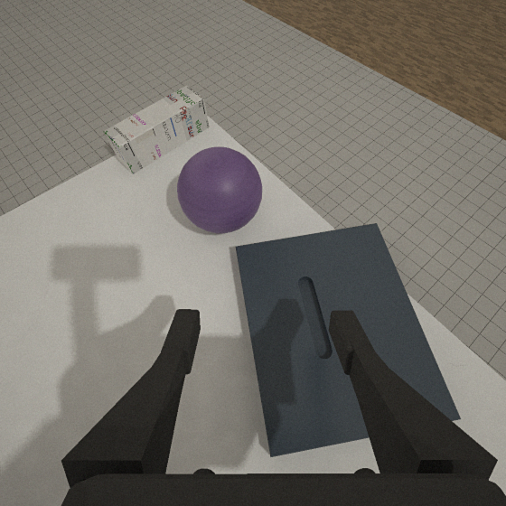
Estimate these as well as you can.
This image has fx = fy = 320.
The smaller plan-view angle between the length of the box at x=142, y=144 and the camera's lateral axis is 42 degrees.
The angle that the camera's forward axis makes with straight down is 28 degrees.
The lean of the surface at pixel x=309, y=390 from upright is 90 degrees.
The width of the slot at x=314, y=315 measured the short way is 9 millimeters.
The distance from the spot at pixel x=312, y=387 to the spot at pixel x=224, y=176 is 127 millimeters.
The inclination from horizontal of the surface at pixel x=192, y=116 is 90 degrees.
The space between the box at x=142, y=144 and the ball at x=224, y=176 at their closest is 55 millimeters.
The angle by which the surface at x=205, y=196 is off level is 48 degrees.
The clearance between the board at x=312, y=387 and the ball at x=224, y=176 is 10 millimeters.
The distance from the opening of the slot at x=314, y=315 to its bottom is 5 millimeters.
